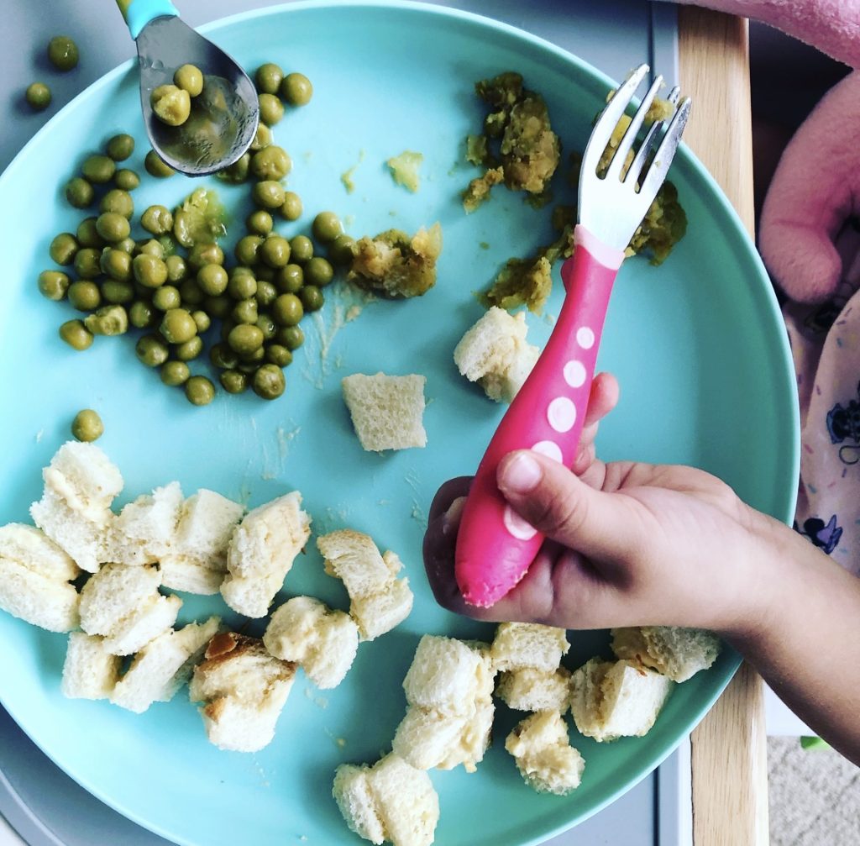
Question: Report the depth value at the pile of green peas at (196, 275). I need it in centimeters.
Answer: 36.8 centimeters

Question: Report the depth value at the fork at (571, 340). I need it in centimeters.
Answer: 31.3 centimeters

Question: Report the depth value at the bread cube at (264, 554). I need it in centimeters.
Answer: 34.8 centimeters

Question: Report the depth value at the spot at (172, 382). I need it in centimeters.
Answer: 36.5 centimeters

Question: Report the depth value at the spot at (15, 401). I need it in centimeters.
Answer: 36.4 centimeters

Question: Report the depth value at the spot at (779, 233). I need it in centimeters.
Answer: 39.7 centimeters

